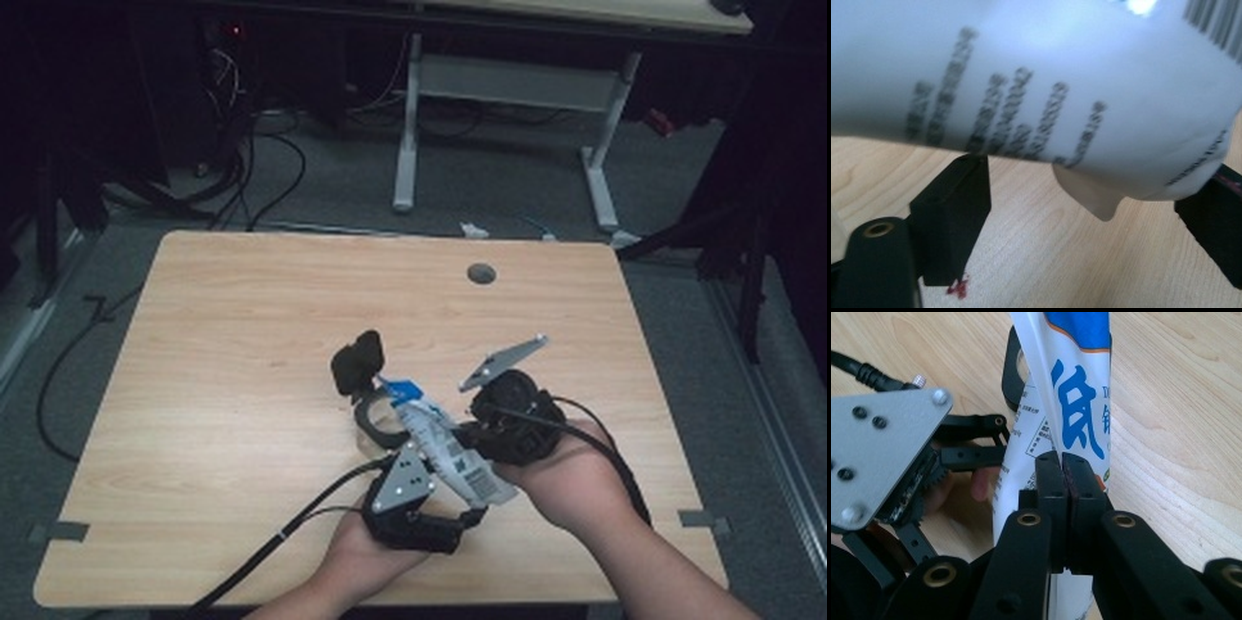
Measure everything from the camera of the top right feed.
1. what's the gap in depth from the pouch @ (1040, 84) to point (1059, 252)
(A) 0.198 meters
(B) 0.115 meters
(C) 0.067 meters
(B) 0.115 meters
2. Is point (1145, 68) nearer the camera than point (888, 267), or is it the reverse?
(A) point (1145, 68)
(B) point (888, 267)
(A) point (1145, 68)
3. Point (866, 238) and point (1175, 68): which is further from the camera?
(A) point (866, 238)
(B) point (1175, 68)
(A) point (866, 238)
